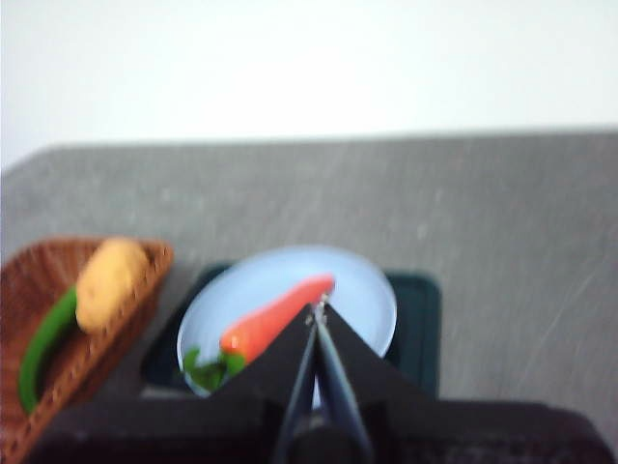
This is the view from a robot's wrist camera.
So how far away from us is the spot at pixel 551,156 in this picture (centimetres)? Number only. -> 62.8
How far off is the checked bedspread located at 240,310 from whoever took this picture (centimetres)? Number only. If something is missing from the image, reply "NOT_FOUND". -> NOT_FOUND
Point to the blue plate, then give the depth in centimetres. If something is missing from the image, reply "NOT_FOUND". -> 377,291, 42.0 cm
